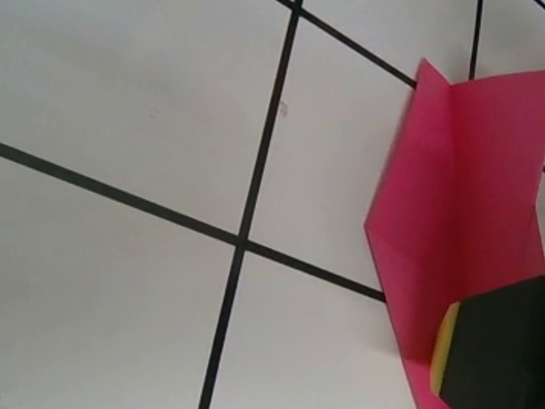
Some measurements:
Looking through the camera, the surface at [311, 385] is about 212 millimeters away.
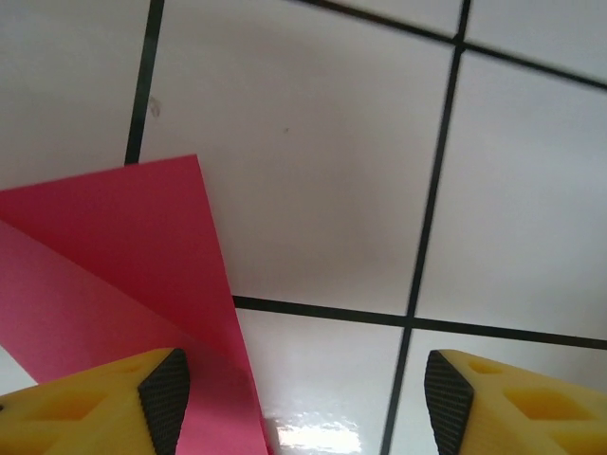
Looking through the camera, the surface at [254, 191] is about 120 millimeters away.
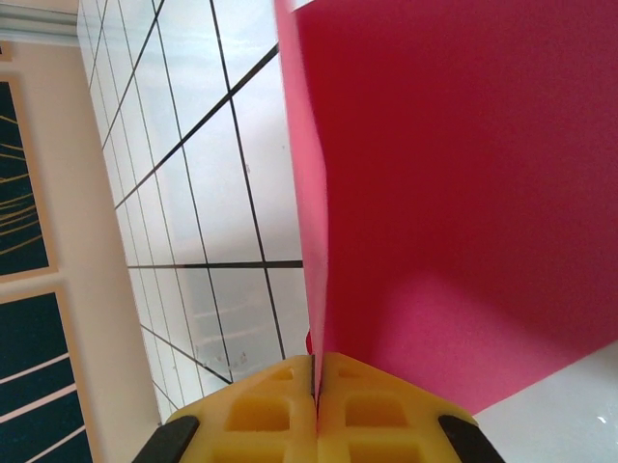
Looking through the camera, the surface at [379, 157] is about 132 millimeters away.
